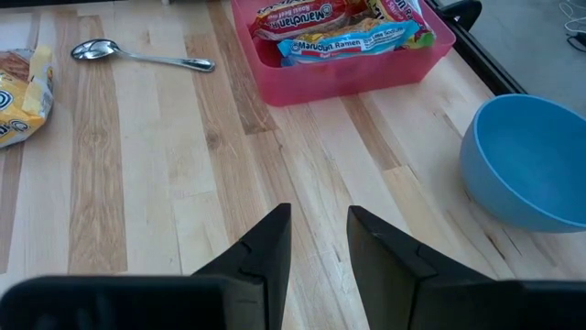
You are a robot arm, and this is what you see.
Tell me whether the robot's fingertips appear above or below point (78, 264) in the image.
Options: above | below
above
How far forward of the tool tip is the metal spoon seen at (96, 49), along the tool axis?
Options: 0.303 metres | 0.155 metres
0.303 metres
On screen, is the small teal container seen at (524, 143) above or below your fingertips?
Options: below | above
above
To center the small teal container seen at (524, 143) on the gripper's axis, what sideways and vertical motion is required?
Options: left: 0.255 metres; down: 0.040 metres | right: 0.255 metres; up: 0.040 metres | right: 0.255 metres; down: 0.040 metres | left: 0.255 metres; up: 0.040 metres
right: 0.255 metres; down: 0.040 metres
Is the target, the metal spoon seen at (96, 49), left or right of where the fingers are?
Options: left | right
left
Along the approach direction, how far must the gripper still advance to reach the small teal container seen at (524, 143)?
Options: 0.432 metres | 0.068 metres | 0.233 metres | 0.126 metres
0.233 metres
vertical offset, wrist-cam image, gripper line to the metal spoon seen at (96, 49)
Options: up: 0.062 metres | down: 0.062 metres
up: 0.062 metres
